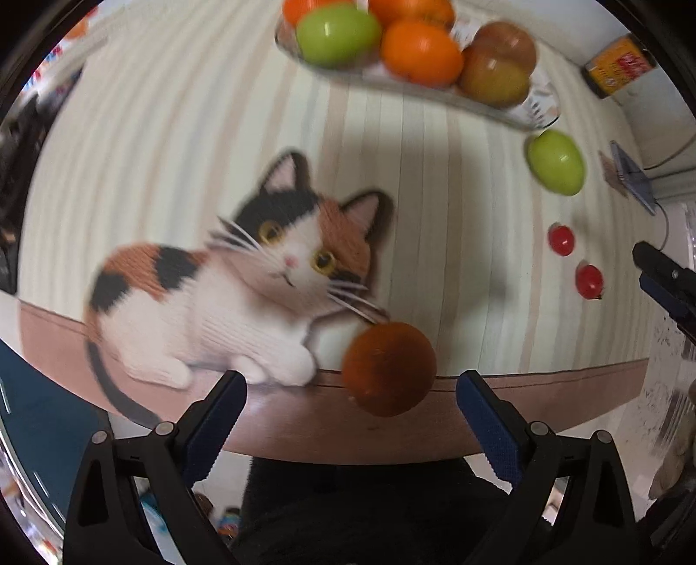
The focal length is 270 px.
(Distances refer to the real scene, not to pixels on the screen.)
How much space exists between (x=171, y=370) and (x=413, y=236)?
0.20 m

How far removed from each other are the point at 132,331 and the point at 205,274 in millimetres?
88

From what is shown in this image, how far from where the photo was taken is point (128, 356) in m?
0.16

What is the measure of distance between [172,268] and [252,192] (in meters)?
0.08

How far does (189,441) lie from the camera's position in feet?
0.20

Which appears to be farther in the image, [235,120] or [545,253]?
[545,253]

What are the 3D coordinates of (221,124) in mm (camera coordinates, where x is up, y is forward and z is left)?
(135, 160, 101)

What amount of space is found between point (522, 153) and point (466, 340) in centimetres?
17.7

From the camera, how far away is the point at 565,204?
18.6 cm

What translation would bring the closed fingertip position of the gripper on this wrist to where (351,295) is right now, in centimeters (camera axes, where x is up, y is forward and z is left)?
(3.5, 4.3, -0.1)

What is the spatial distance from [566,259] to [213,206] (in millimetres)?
301

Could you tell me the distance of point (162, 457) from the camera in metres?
0.05

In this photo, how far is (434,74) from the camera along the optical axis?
0.421 ft

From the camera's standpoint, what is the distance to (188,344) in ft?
0.55

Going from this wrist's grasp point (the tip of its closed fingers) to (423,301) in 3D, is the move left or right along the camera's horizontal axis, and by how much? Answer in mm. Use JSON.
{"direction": "right", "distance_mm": 50}

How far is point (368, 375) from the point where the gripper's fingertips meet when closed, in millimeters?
11

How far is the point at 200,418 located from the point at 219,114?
8.37 inches

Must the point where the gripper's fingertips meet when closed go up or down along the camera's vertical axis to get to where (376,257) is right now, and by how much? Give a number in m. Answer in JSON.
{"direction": "up", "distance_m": 0.060}

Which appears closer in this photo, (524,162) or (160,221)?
(160,221)

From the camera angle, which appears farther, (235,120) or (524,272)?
(524,272)

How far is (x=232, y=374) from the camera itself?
10.2 cm

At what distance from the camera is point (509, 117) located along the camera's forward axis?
0.16m

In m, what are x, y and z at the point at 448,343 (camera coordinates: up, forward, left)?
(-0.034, 0.180, -0.070)

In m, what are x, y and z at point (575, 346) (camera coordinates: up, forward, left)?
(-0.051, 0.194, -0.226)

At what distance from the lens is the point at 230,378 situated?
99 mm
